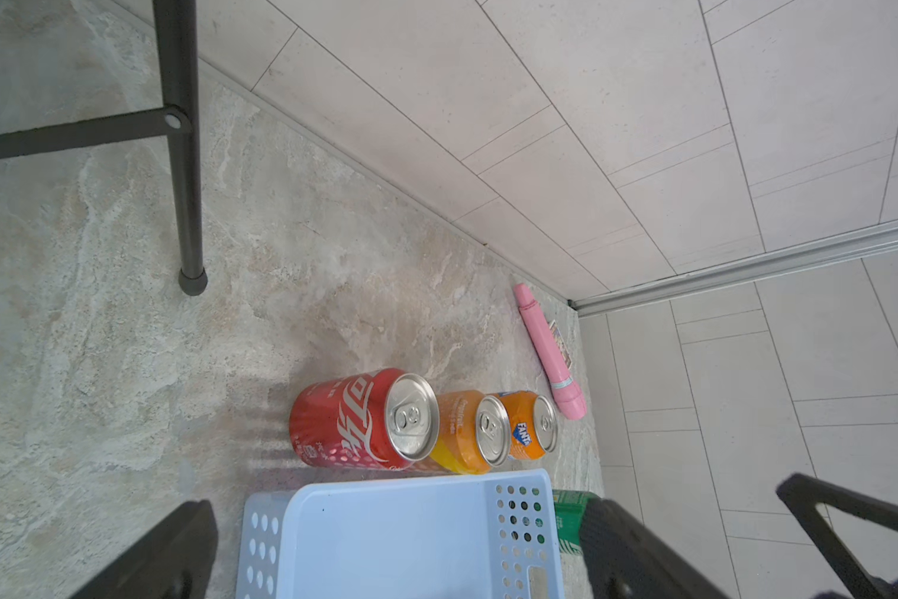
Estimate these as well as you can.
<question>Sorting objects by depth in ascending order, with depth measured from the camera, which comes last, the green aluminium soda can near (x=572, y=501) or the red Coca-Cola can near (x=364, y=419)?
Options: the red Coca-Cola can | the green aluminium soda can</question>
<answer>the green aluminium soda can</answer>
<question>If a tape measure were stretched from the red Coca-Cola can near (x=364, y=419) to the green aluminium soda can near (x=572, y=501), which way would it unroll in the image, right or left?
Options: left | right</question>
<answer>right</answer>
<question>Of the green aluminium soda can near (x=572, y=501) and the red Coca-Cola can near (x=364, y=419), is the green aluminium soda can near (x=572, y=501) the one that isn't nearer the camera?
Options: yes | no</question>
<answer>yes</answer>
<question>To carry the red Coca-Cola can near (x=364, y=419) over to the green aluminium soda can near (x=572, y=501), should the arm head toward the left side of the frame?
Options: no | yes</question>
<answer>no</answer>
